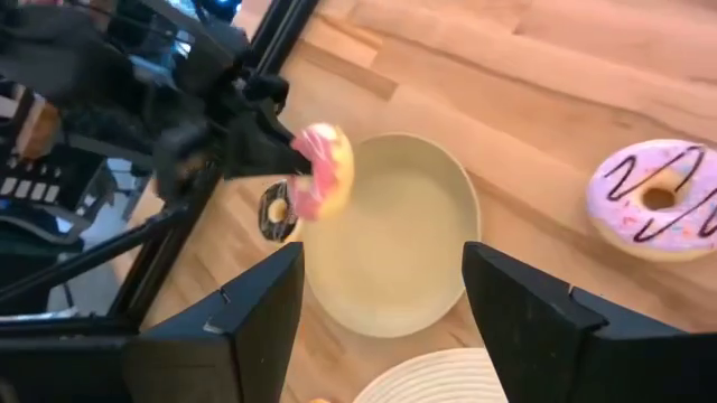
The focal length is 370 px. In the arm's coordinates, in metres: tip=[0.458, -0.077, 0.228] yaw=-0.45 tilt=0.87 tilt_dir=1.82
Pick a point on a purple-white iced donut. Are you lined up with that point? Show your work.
Purple-white iced donut: at (659, 199)
Spot straight below the gripper: (547, 283)
Error right in the picture ≈ 0.079 m
Error up in the picture ≈ 0.055 m
Picture right, in the arm's axes = (cos(yaw), sin(yaw)) = (cos(-0.45), sin(-0.45)) = (0.900, -0.435)
Picture up, in the arm's axes = (-sin(yaw), cos(yaw)) = (0.435, 0.900)
Move = error right × picture right + error up × picture up = 0.079 × (0.900, -0.435) + 0.055 × (0.435, 0.900) = (0.095, 0.015) m
New position = tip + move = (0.458, -0.077) + (0.095, 0.015) = (0.553, -0.062) m
Length of the move = √(0.095² + 0.015²) = 0.096 m
Lined up (within 0.02 m)? 0.096 ≥ 0.02, so no
